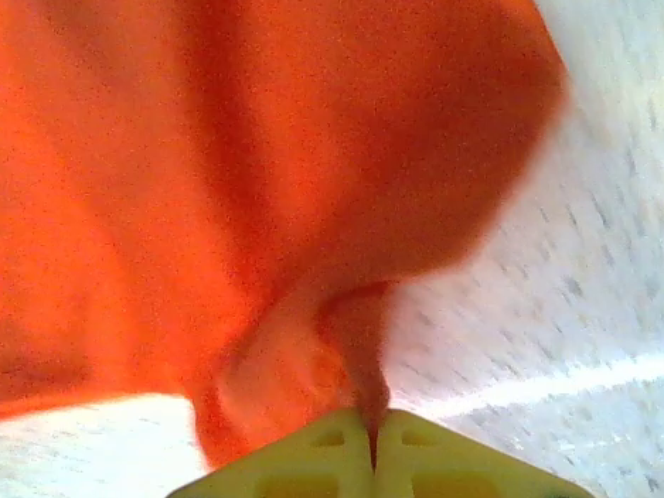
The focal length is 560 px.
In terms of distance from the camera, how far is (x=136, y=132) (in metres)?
0.196

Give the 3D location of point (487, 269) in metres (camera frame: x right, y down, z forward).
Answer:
(0.050, 0.007, 0.175)

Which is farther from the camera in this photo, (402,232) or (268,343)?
(268,343)

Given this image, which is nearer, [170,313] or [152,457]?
[170,313]

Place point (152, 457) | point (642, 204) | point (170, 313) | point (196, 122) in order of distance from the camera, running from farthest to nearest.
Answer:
1. point (152, 457)
2. point (170, 313)
3. point (196, 122)
4. point (642, 204)

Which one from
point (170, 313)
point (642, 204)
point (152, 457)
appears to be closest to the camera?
point (642, 204)

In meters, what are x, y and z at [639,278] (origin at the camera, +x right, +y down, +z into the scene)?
(0.089, 0.008, 0.154)

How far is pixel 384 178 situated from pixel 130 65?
9.5 centimetres

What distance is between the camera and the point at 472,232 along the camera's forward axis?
0.552 ft

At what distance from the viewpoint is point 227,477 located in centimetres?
7.0

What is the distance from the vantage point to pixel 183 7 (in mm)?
175

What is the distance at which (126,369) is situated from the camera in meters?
0.247

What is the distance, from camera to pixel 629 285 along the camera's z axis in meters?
0.156

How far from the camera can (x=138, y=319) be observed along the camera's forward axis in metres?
0.231

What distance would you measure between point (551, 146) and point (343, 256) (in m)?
0.072

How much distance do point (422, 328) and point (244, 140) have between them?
88mm

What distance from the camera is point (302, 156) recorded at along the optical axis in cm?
17.7

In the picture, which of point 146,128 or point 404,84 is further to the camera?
point 146,128

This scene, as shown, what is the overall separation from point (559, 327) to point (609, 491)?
0.057m

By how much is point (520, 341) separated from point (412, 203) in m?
0.058

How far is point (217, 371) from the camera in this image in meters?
0.221

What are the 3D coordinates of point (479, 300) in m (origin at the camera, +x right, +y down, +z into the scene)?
(0.048, 0.017, 0.180)

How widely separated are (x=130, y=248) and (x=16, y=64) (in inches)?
3.12
